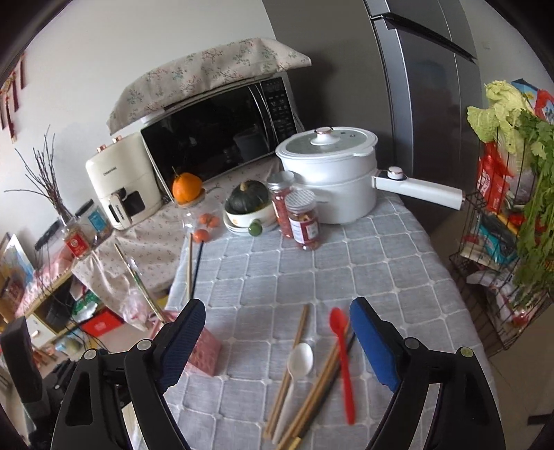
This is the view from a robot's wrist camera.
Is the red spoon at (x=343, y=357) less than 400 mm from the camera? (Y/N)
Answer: Y.
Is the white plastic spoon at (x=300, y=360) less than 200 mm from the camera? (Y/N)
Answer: N.
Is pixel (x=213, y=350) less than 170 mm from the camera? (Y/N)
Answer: N.
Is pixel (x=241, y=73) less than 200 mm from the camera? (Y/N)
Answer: N.
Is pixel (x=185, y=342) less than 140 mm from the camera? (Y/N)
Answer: Y.
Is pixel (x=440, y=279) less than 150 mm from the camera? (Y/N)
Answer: N.
